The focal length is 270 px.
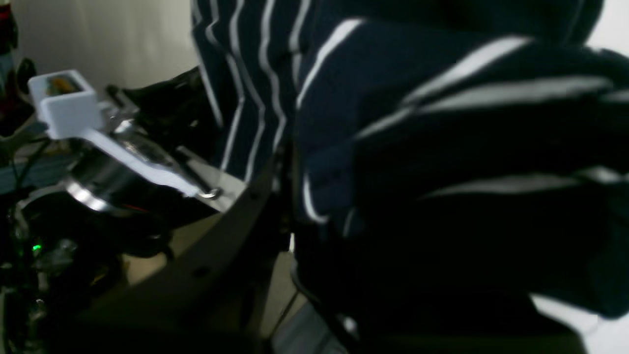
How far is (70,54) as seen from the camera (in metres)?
0.459

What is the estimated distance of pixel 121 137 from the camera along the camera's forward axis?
0.662 ft

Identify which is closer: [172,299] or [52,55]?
[172,299]

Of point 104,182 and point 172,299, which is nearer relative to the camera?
point 172,299

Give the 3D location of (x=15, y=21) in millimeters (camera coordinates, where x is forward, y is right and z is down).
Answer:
(571, -655, -340)

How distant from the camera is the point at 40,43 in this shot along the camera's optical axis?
0.520m

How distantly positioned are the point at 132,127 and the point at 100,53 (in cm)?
29.6

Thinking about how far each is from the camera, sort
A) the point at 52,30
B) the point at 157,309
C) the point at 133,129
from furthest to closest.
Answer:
the point at 52,30 > the point at 133,129 > the point at 157,309

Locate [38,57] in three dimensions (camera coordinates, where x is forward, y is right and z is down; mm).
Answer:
(553, -581, -250)

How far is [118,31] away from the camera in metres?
0.351

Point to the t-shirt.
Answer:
[418, 123]

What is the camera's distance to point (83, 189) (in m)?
0.217

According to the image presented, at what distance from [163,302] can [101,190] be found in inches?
8.85

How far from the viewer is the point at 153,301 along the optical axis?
0.163ft

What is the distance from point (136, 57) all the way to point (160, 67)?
0.054 meters

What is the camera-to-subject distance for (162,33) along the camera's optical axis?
30.1cm

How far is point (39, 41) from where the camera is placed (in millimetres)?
523

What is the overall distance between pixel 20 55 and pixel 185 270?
3.013 ft
